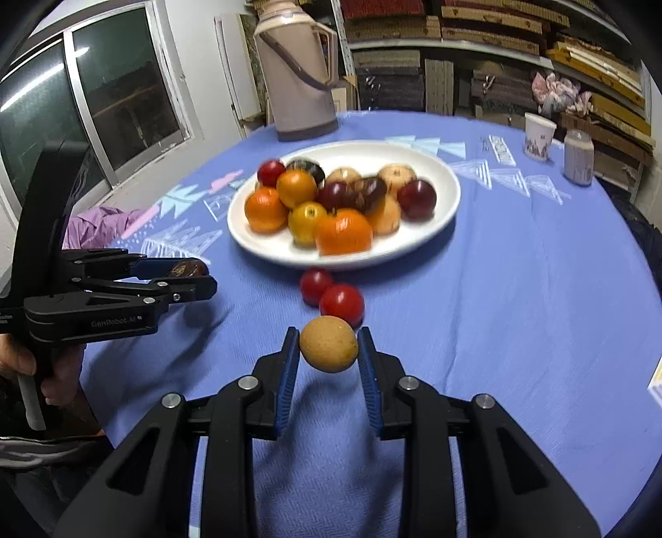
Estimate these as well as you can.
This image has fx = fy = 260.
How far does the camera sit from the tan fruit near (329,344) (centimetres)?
About 10.9cm
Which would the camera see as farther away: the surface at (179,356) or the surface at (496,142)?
The surface at (496,142)
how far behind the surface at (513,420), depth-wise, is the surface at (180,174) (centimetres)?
About 113.9cm
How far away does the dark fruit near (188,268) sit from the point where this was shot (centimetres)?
About 18.6cm
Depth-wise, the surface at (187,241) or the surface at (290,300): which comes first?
The surface at (290,300)
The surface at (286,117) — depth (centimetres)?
About 50.7cm
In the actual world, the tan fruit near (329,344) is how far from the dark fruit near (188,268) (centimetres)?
About 14.2cm
